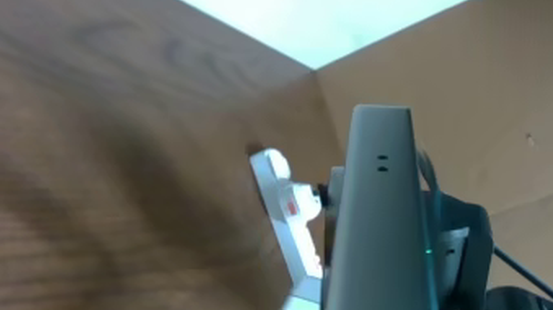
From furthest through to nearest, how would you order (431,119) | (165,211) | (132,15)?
(431,119) > (132,15) > (165,211)

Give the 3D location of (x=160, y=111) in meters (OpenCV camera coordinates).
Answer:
(-0.115, -0.043, 0.575)

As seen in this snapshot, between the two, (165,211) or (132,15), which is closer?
(165,211)

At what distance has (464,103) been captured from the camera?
99.4 centimetres

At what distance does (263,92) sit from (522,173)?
0.505m

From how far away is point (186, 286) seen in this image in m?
0.499

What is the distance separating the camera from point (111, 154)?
0.483m

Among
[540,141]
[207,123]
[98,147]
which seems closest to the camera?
[98,147]

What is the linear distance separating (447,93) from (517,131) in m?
0.153

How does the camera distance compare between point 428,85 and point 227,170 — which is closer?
point 227,170

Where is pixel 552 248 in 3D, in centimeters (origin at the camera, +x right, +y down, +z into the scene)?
(51.4, 17.4, 91.3)

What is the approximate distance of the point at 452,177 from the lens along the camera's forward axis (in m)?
1.001

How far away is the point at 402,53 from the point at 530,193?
374mm

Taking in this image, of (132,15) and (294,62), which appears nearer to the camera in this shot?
(132,15)

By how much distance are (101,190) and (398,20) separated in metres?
0.727

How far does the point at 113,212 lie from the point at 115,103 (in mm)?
112

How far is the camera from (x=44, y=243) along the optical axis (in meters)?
0.386

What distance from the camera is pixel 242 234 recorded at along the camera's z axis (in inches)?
24.69

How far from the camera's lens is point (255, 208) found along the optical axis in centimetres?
68.3

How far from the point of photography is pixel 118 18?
0.574 metres

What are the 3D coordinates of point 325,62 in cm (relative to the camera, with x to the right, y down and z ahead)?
(10.5, -19.0, 111.6)

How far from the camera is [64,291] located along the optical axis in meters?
0.384

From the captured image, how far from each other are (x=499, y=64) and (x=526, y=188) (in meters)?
0.240
